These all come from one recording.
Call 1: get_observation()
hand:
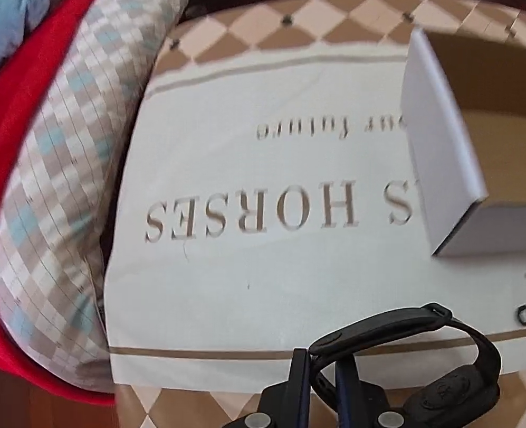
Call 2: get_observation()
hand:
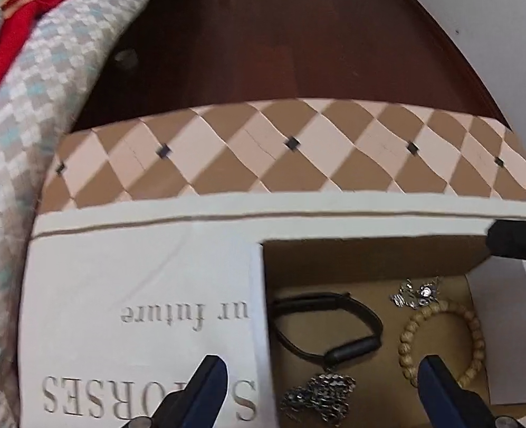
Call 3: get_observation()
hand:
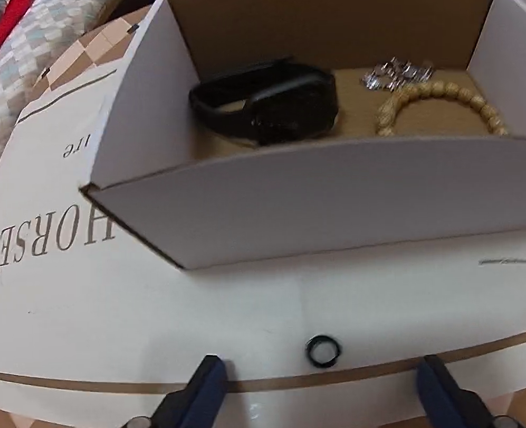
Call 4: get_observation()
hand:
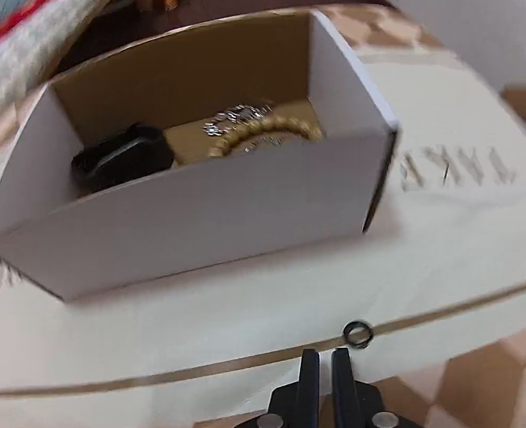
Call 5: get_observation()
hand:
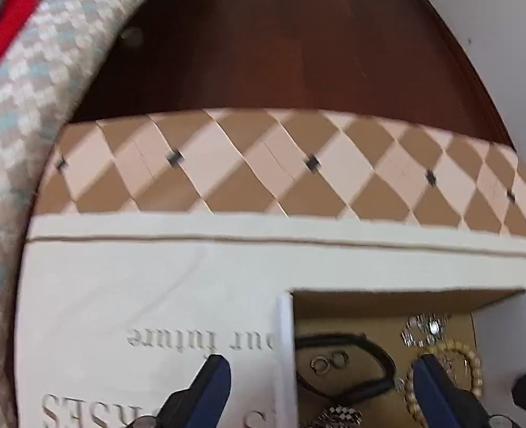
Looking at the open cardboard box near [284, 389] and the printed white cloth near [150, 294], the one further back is the printed white cloth.
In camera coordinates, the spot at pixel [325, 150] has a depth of 29.1 centimeters.
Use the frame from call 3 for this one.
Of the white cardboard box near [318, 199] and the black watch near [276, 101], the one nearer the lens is the white cardboard box.
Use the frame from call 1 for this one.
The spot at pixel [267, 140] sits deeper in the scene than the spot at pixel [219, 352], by 5.3 centimeters.
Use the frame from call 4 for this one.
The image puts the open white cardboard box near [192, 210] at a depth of 12.1 centimeters.
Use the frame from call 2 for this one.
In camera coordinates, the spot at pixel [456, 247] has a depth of 18.7 centimeters.
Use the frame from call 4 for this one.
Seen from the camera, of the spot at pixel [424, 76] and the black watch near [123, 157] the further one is the spot at pixel [424, 76].
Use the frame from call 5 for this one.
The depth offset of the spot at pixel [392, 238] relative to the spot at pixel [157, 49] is -79.9 centimeters.
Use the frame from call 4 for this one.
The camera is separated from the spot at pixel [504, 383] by 11.3 centimeters.
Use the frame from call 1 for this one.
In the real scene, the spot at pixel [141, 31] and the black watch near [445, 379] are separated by 49.6 centimeters, point to point.
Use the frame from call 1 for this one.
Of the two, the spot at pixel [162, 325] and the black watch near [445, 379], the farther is the spot at pixel [162, 325].
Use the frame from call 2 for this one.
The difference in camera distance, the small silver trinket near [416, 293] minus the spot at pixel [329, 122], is -9.1 centimeters.
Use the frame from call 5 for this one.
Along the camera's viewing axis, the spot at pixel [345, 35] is 118.6 centimeters out.
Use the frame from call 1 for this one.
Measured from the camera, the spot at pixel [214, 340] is 17.6 centimeters away.
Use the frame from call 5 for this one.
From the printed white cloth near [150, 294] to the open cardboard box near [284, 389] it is 12.9 centimeters.
